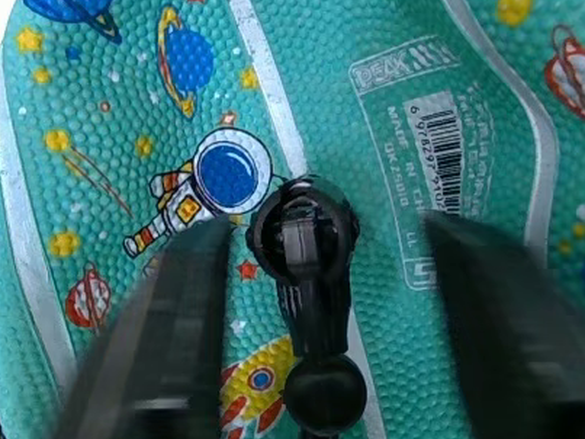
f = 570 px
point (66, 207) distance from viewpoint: 105 millimetres
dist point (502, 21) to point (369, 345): 71 millimetres
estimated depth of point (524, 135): 98 millimetres
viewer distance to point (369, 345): 125 millimetres
